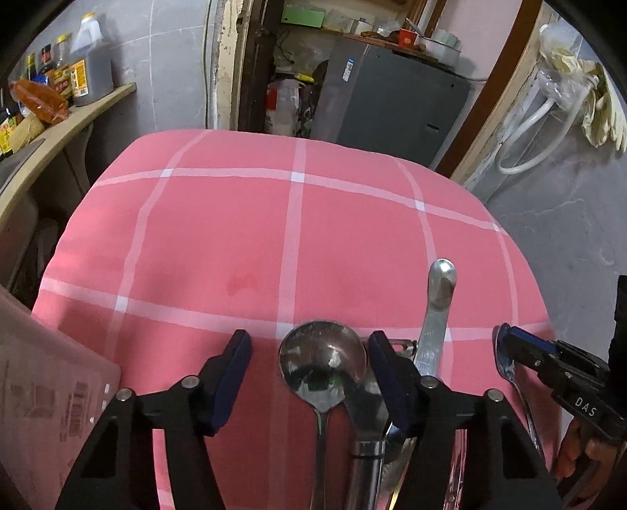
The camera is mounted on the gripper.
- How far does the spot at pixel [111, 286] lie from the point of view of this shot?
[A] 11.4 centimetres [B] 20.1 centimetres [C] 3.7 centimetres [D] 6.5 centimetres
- [A] 11.4 centimetres
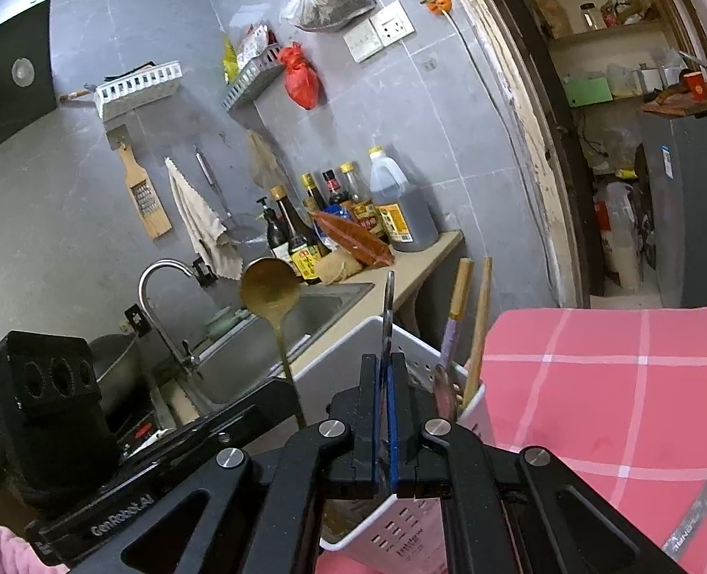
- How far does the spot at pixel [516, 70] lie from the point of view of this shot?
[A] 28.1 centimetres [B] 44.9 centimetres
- [B] 44.9 centimetres
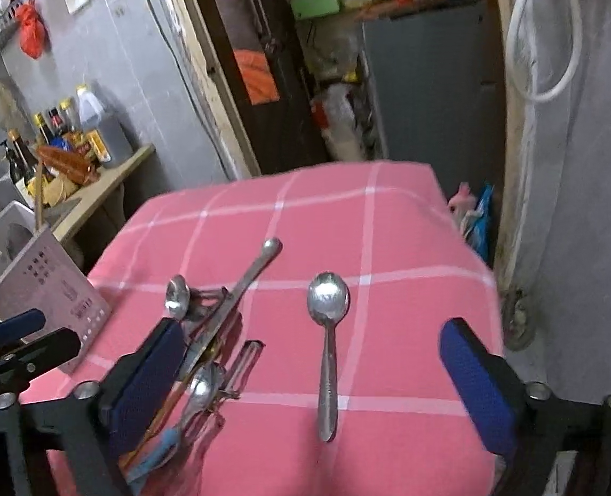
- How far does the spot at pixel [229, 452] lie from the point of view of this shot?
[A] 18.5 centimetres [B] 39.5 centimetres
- [A] 18.5 centimetres
